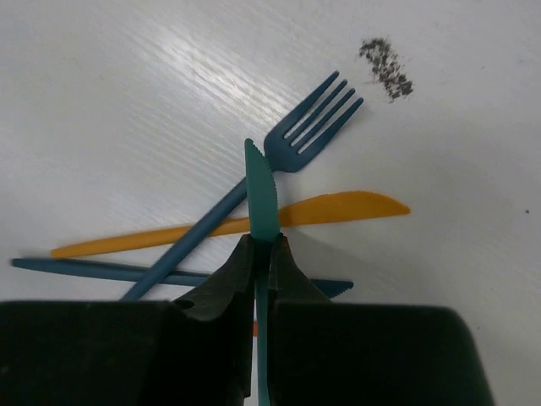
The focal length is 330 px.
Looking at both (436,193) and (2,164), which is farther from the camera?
(2,164)

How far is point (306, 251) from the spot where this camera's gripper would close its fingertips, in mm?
24

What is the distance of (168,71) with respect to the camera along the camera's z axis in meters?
0.16

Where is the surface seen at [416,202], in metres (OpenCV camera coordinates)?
(0.063, 0.001, 0.151)

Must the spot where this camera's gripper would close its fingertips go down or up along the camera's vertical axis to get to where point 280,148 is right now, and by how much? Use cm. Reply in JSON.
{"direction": "up", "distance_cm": 4.3}

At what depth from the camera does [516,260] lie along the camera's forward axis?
5.86 inches

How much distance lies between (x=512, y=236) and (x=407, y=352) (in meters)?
0.15

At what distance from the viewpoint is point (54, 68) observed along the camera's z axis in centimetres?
16.5

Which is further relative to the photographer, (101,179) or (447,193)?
(101,179)

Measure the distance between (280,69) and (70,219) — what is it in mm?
136

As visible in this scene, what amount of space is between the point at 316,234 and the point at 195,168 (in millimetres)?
67

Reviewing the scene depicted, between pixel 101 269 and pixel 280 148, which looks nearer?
pixel 280 148

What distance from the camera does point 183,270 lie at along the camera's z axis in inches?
6.82

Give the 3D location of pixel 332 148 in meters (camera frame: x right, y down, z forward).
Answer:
(0.025, -0.024, 0.152)

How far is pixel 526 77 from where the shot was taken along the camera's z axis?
13.6 cm

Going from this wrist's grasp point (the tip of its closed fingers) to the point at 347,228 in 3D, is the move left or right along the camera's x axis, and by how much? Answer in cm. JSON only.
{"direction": "right", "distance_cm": 3.9}

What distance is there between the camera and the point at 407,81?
0.468 feet

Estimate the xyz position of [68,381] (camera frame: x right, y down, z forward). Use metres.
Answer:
(-0.019, 0.016, 0.029)

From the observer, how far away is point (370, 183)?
0.15 meters

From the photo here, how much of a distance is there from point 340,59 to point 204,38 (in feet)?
0.21

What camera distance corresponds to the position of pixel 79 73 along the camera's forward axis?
0.16 metres

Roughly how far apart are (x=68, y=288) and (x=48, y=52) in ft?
0.41

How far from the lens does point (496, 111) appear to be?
0.14 meters

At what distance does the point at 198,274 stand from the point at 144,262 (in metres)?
0.03

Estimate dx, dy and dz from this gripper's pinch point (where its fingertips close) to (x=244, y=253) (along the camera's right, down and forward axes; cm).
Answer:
(-0.6, -0.1, -3.2)
